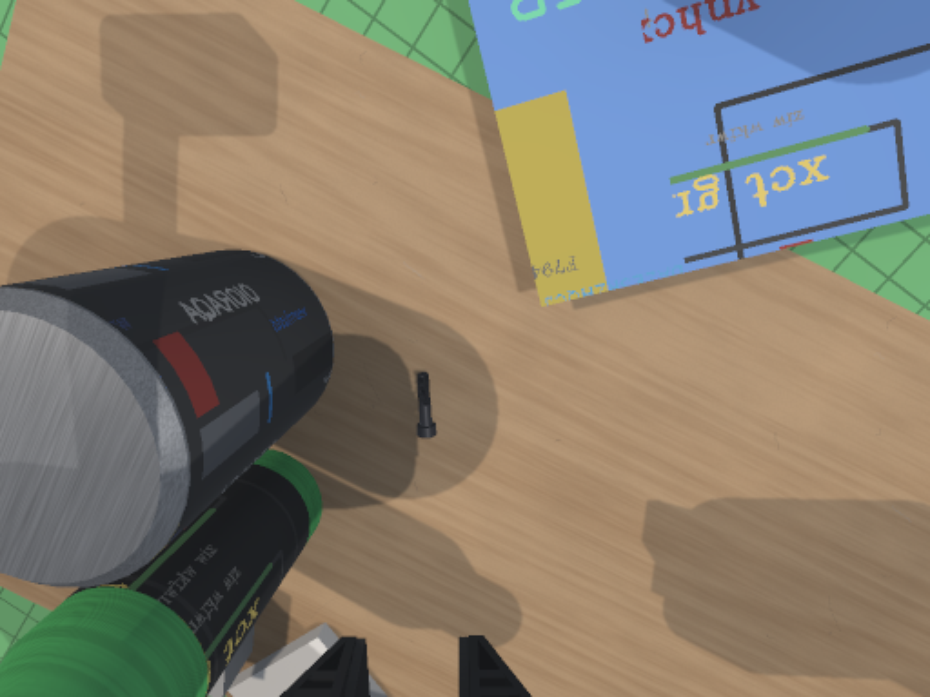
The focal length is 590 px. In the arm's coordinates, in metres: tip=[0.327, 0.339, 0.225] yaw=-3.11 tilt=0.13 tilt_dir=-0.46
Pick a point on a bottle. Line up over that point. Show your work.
Bottle: at (175, 599)
Where the gripper would land: (473, 430)
Gap right in the picture ≈ -0.075 m
Gap up in the picture ≈ -0.017 m
Picture right, in the arm's axes = (cos(yaw), sin(yaw)) = (cos(-3.11), sin(-3.11)) = (-1.000, -0.032)
Picture up, in the arm's axes = (-sin(yaw), cos(yaw)) = (0.032, -1.000)
Move = gap right · picture right + gap up · picture up = -0.075 · (-1.000, -0.032) + (-0.017) · (0.032, -1.000) = (0.074, 0.019) m
Goal = tip + move = (0.327, 0.339) + (0.074, 0.019) = (0.401, 0.358) m
Distance to move = √(0.074² + 0.019²) = 0.076 m
Lined up to begin with (within 0.02 m)? 0.076 ≥ 0.02, so no
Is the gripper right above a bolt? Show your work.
Bolt: at (424, 405)
Where the gripper would land: (473, 430)
Gap right in the picture ≈ -0.020 m
Gap up in the picture ≈ 0.013 m
Picture right, in the arm's axes = (cos(yaw), sin(yaw)) = (cos(-3.11), sin(-3.11)) = (-1.000, -0.032)
Picture up, in the arm's axes = (-sin(yaw), cos(yaw)) = (0.032, -1.000)
Move = gap right · picture right + gap up · picture up = -0.020 · (-1.000, -0.032) + 0.013 · (0.032, -1.000) = (0.020, -0.012) m
Goal = tip + move = (0.327, 0.339) + (0.020, -0.012) = (0.347, 0.327) m
Distance to move = √(0.020² + (-0.012)²) = 0.023 m
Lined up (within 0.02 m)? 0.023 ≥ 0.02, so no
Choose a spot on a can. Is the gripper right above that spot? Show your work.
Can: at (144, 403)
Where the gripper would land: (473, 430)
Gap right in the picture ≈ -0.061 m
Gap up in the picture ≈ 0.048 m
Picture right, in the arm's axes = (cos(yaw), sin(yaw)) = (cos(-3.11), sin(-3.11)) = (-1.000, -0.032)
Picture up, in the arm's axes = (-sin(yaw), cos(yaw)) = (0.032, -1.000)
Move = gap right · picture right + gap up · picture up = -0.061 · (-1.000, -0.032) + 0.048 · (0.032, -1.000) = (0.063, -0.046) m
Goal = tip + move = (0.327, 0.339) + (0.063, -0.046) = (0.390, 0.293) m
Distance to move = √(0.063² + (-0.046)²) = 0.078 m
Lined up (within 0.02 m)? 0.078 ≥ 0.02, so no
